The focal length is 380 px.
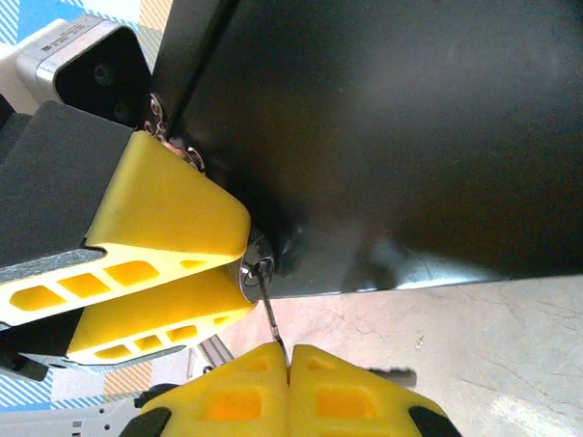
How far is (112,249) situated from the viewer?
8.3 cm

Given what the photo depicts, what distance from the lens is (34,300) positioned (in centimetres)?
8.6

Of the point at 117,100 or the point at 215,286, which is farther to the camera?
the point at 117,100

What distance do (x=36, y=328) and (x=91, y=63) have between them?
0.334ft

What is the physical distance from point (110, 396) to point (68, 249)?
0.79 meters

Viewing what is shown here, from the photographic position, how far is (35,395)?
26.22 inches

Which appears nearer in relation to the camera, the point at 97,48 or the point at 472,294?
the point at 97,48

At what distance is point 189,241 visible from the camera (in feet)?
0.31

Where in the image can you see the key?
(270,318)

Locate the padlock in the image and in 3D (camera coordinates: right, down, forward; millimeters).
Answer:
[255,270], at (-11, 16, 117)

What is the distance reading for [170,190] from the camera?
0.10 meters

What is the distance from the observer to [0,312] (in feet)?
0.28

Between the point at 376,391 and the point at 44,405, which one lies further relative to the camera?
the point at 44,405

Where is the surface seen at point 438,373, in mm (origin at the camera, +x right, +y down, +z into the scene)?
(95, 101, 246)

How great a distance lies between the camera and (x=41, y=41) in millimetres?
153

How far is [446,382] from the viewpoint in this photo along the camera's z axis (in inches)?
9.44

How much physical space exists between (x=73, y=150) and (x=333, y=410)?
0.09 m

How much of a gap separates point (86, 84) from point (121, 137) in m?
0.07

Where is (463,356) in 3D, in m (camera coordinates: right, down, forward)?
(0.105, 0.084, 0.231)
